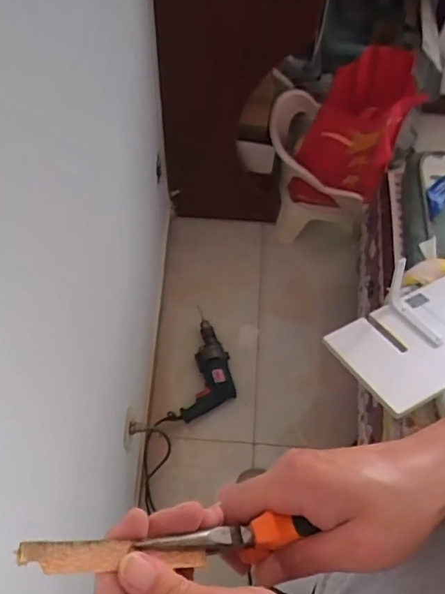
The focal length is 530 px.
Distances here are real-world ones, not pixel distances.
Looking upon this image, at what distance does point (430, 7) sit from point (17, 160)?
1.212 metres

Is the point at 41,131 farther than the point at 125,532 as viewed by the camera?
Yes

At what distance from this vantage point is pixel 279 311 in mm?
1824

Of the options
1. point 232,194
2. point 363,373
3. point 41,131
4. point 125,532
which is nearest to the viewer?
point 125,532

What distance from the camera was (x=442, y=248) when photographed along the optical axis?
1338 mm

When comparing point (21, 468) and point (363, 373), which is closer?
point (363, 373)

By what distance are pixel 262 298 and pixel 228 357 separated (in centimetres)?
30.7

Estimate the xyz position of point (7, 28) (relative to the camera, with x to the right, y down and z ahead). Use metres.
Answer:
(-0.449, -0.550, 1.184)

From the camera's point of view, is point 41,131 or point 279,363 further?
point 279,363

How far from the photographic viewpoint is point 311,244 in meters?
1.796

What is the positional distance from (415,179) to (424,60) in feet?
1.788

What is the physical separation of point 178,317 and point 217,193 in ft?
1.421

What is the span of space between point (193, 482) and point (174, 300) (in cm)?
59.5

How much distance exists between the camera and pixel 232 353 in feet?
5.300

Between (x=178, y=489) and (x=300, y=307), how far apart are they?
75.3 centimetres

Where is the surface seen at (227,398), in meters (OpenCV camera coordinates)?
(0.014, 0.308, 1.569)

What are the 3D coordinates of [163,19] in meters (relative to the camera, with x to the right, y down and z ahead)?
(-0.133, -0.609, 1.285)

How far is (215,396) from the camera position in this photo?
1.562 meters

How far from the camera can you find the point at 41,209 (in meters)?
1.213

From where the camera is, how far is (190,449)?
58.48 inches

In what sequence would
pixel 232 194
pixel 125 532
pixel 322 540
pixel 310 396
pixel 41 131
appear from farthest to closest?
pixel 232 194 → pixel 310 396 → pixel 41 131 → pixel 322 540 → pixel 125 532

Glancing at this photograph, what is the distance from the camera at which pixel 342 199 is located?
162.6 centimetres

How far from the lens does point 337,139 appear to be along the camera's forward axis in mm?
1409
